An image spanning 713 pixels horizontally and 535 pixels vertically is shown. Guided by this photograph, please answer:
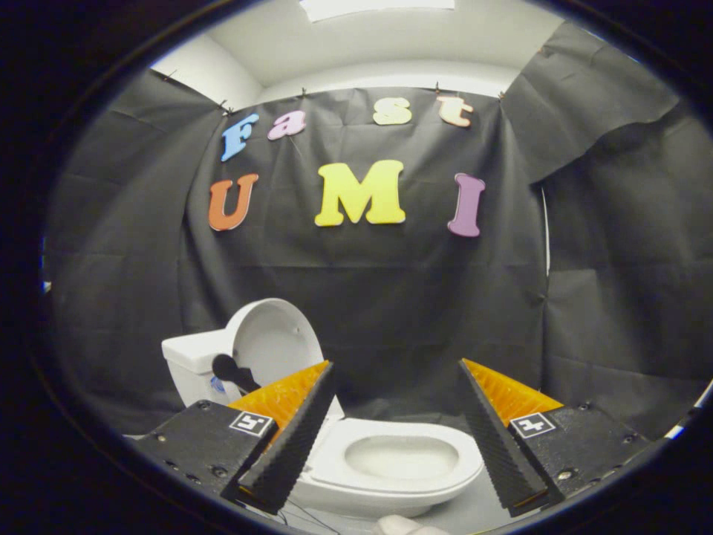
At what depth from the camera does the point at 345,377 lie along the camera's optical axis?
1052 mm

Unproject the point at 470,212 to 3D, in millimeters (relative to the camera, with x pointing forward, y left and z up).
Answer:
(915, -478, 277)

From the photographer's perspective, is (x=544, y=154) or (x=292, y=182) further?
(x=292, y=182)

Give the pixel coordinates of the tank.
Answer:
[194,364]

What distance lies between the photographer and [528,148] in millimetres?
749

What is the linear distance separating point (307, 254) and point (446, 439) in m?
0.94

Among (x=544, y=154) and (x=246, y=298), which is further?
(x=246, y=298)

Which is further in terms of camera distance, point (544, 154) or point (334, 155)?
point (334, 155)

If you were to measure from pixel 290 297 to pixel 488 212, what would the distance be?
0.99 metres

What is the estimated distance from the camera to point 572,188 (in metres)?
0.56

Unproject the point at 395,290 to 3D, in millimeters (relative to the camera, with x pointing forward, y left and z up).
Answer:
(1002, -164, -114)

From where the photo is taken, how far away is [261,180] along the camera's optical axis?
1.07 meters

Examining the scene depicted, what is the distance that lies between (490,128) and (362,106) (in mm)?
685

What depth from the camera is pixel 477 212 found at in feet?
2.99

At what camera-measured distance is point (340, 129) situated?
1.01m

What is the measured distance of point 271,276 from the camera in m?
1.06

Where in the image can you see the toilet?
[394,461]

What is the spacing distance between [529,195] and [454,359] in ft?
3.06

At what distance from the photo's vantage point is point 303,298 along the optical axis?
105.1cm
